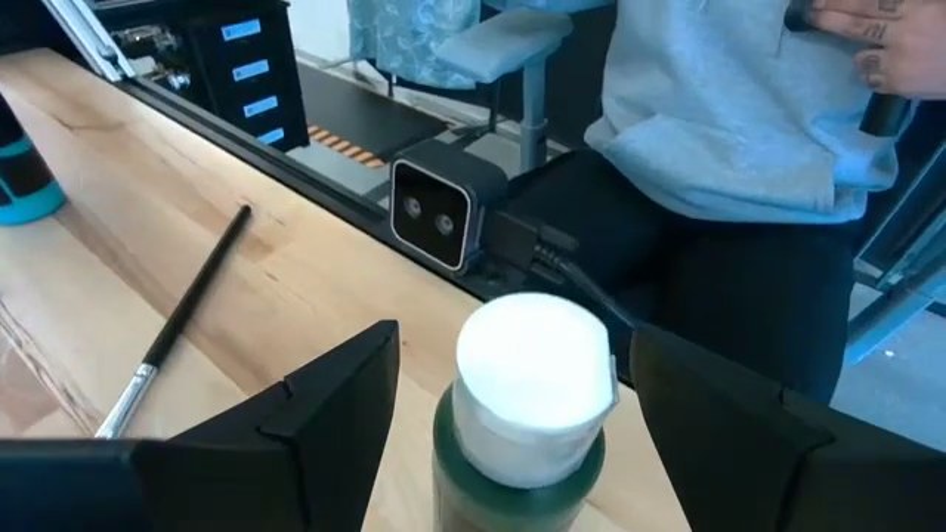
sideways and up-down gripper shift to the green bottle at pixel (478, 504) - left: 10 millimetres, down: 12 millimetres
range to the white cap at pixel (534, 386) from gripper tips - 37 millimetres
